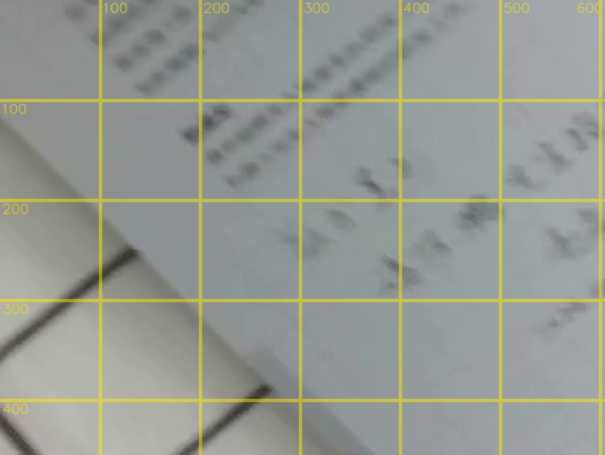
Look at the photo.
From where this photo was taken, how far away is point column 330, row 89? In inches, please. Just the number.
9.5
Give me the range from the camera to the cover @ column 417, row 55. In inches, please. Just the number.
9.5
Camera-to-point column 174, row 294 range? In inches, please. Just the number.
9.6
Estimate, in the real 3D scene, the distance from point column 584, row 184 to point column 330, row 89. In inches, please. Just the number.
2.5
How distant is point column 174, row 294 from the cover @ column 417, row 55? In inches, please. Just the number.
2.9
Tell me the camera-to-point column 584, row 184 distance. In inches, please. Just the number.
10.1
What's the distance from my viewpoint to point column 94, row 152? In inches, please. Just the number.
9.1
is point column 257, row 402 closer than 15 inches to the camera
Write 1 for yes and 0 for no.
1
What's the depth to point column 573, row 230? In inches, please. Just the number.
10.1
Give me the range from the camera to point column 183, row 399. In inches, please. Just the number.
9.7
